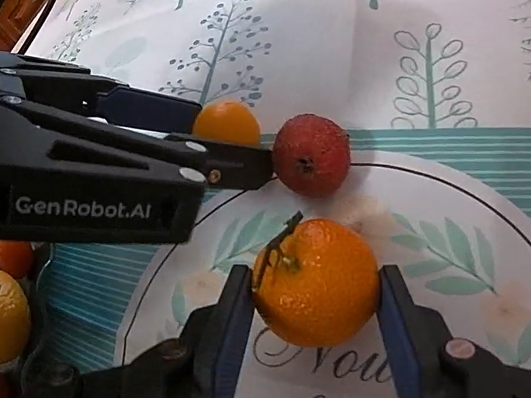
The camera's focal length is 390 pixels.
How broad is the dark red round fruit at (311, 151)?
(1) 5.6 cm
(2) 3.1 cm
2
